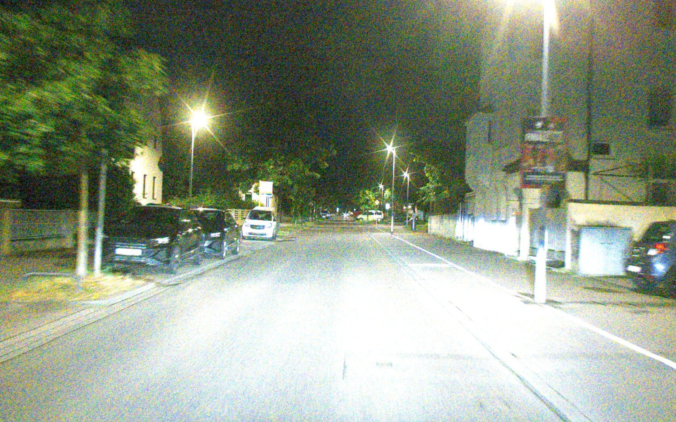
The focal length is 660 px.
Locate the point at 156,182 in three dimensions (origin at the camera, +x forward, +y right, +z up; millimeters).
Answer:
(42749, -11642, 1752)

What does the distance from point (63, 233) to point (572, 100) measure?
17.2 metres

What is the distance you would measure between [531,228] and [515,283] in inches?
307

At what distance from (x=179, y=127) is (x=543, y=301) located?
4345cm

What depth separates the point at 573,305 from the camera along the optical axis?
10.4m

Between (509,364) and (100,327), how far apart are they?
16.8 feet

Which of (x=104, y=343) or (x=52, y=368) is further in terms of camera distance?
(x=104, y=343)

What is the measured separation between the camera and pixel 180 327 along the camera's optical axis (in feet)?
28.1

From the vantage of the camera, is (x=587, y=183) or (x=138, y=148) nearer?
(x=138, y=148)

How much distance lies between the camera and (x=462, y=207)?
35721mm

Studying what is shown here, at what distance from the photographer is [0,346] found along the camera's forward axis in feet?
24.0

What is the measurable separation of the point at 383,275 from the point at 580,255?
5372 mm

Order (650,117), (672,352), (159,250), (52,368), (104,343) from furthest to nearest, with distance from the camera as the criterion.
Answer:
1. (650,117)
2. (159,250)
3. (104,343)
4. (672,352)
5. (52,368)

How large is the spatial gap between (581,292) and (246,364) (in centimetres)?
816

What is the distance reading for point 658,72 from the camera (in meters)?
21.6

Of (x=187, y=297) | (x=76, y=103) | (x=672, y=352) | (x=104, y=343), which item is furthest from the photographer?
(x=187, y=297)

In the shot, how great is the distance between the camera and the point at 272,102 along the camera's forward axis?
4346 cm

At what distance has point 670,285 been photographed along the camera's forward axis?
12.6 meters

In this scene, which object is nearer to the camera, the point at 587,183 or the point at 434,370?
the point at 434,370

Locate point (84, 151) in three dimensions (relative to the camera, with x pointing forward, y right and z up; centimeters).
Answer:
(1138, -431, 97)

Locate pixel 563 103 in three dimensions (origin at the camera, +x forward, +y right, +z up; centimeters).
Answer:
(2305, 800, 365)

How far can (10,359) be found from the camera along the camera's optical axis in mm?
6823

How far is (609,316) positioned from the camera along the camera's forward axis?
9.36 meters
